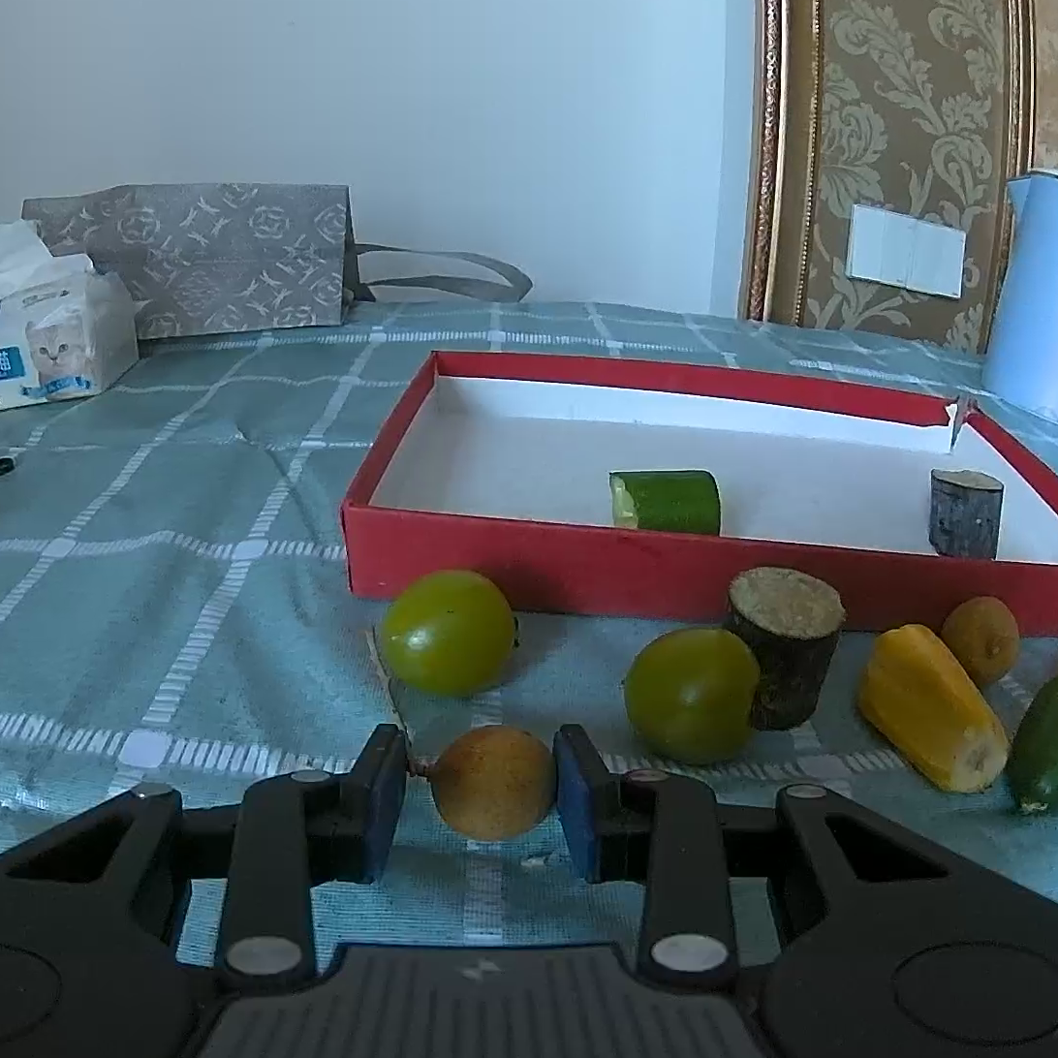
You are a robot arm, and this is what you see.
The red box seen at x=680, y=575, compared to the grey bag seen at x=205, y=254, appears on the right side in the image.
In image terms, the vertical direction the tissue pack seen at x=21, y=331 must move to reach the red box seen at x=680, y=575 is down.
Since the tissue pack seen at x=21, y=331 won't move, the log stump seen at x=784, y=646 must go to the left in the image to meet it.
